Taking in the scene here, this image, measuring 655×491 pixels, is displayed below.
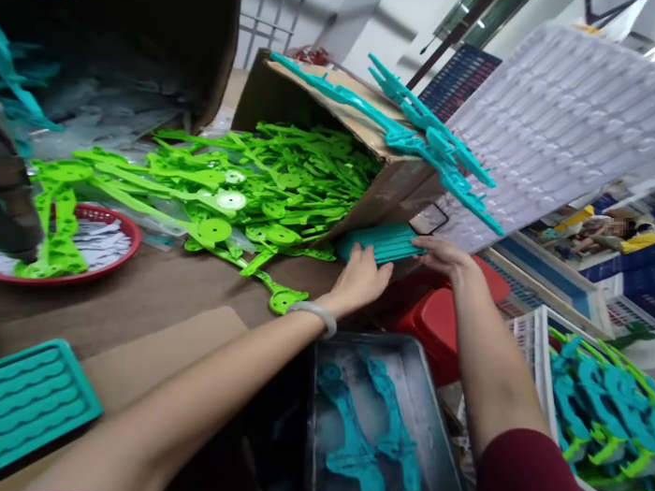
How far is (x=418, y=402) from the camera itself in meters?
0.692

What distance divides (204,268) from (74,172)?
0.227 m

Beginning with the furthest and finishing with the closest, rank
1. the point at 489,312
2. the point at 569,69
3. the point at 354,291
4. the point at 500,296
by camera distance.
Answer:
the point at 500,296 → the point at 569,69 → the point at 489,312 → the point at 354,291

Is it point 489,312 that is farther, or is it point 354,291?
point 489,312

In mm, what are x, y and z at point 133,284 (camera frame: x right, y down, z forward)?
(-239, 61, 390)

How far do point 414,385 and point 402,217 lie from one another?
0.519m

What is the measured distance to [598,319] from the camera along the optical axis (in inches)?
68.41

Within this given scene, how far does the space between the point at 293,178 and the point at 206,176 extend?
0.159 metres

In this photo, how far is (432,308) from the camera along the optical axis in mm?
930

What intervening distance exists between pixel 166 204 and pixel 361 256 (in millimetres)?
313

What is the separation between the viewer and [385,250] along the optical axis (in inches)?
20.28

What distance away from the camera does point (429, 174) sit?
470 millimetres

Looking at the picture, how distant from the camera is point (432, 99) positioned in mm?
1653

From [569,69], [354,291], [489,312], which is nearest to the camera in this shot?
[354,291]

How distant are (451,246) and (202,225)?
15.92 inches

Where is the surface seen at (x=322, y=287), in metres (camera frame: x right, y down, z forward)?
(-0.007, 0.092, 0.509)

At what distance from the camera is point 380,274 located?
1.356 ft

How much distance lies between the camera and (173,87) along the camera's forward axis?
1.858 ft

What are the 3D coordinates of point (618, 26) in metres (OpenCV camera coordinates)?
(0.974, -0.969, 0.823)

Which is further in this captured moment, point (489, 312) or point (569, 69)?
point (569, 69)

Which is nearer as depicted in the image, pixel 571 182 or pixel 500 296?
pixel 571 182

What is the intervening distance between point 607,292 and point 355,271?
9.917ft

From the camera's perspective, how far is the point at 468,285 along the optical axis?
45.7cm
